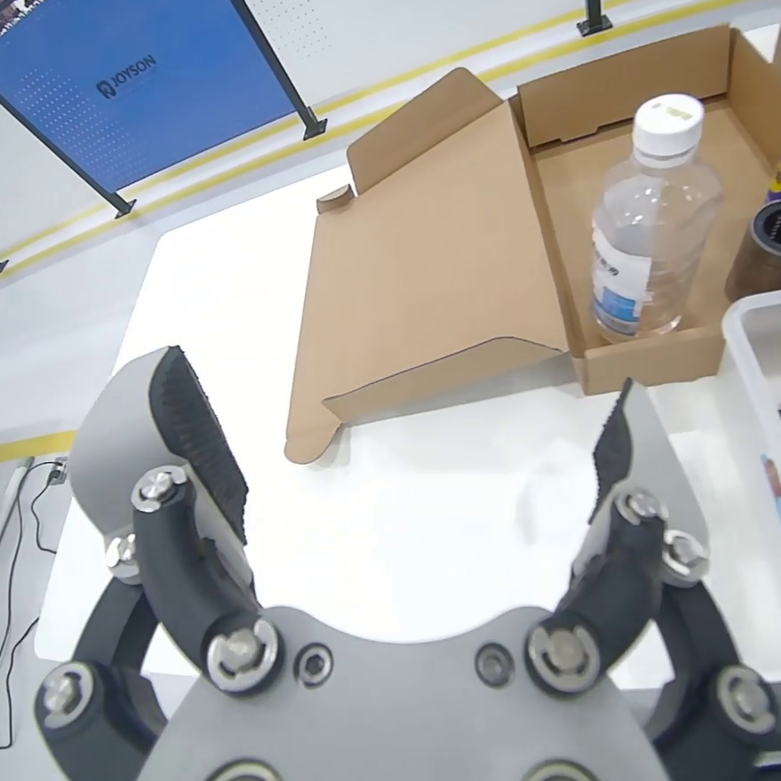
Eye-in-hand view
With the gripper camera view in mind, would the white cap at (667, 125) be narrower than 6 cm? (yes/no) yes
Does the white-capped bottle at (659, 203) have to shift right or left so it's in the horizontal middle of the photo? left
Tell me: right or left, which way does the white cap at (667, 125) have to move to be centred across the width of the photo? left
